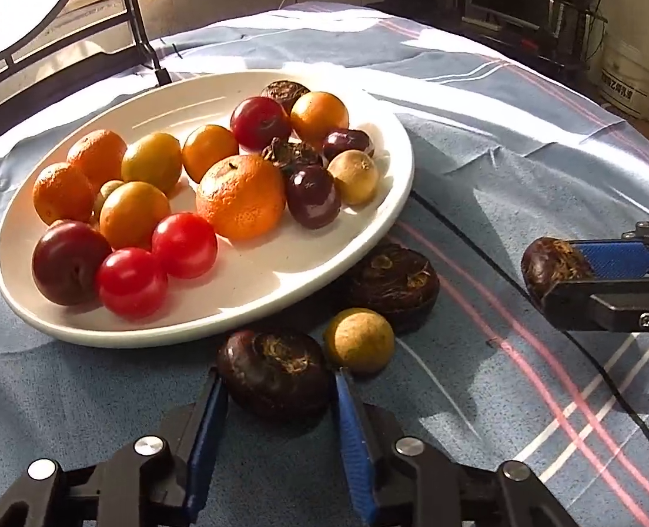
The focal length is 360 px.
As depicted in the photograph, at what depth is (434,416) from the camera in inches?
4.86

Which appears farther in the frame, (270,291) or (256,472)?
(270,291)

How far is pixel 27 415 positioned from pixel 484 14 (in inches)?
70.15

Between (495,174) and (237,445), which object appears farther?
(495,174)

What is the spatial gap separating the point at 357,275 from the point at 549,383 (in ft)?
0.32

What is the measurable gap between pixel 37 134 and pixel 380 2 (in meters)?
1.31

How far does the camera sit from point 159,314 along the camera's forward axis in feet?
0.48

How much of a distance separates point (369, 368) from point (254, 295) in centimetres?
6.0

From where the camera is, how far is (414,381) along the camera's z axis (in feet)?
0.44

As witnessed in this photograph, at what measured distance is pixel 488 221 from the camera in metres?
0.19

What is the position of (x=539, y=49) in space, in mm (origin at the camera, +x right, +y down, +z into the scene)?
(668, -648, 807)

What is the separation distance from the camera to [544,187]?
0.703 ft

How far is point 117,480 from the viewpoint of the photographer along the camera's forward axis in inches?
2.17

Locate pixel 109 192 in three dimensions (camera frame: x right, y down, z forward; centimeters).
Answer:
(-11.8, -4.2, 17.2)

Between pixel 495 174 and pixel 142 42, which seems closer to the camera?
pixel 495 174

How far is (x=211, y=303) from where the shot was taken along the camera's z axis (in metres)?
0.15

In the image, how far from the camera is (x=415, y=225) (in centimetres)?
19.4

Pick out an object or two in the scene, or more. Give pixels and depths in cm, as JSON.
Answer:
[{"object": "counter", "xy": [488, 185], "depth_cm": 21.6}]
